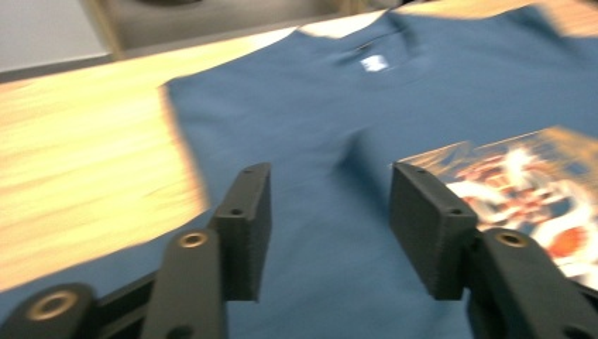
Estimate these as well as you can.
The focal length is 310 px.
Looking through the camera, the point at (168, 17) is about 155.4 cm away.
Seen from the camera, the point at (360, 158) lies at a depth of 24.1 cm.
The point at (404, 130) and the point at (45, 43) are 139.8 cm apart.
Looking through the camera, the point at (247, 293) is about 7.6 cm away.
